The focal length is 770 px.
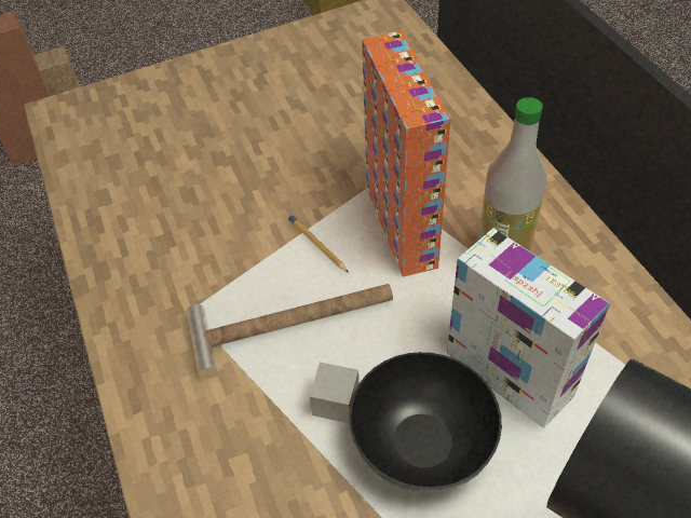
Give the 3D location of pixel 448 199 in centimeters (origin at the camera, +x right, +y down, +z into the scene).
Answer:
(16.5, -9.6, 125.0)

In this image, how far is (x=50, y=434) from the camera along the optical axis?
6.187 ft

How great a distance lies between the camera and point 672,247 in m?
1.258

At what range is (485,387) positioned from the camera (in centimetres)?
96.2

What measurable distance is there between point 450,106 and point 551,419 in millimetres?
623

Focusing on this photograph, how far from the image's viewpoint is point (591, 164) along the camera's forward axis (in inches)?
54.64

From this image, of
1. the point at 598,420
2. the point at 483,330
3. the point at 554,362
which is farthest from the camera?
the point at 483,330

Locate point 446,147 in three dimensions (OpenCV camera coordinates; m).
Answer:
(0.125, -0.139, 0.969)

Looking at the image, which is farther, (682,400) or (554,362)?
(554,362)

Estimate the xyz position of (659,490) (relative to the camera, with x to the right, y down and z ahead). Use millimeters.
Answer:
(127, 94, 321)

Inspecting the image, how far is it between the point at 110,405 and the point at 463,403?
473mm

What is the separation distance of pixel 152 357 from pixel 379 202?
410mm

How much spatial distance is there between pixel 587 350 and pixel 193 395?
51.1cm

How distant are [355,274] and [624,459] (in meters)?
0.842

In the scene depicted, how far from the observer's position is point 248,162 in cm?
132.5

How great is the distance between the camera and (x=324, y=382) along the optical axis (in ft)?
3.245

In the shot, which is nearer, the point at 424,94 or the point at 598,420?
the point at 598,420

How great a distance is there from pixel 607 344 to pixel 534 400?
0.168 m

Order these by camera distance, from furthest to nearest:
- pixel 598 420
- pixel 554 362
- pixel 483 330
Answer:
1. pixel 483 330
2. pixel 554 362
3. pixel 598 420

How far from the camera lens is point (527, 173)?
980 millimetres

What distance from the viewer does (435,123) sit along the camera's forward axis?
0.932m

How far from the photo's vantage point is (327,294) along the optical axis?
1.141 metres

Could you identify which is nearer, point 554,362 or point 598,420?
point 598,420
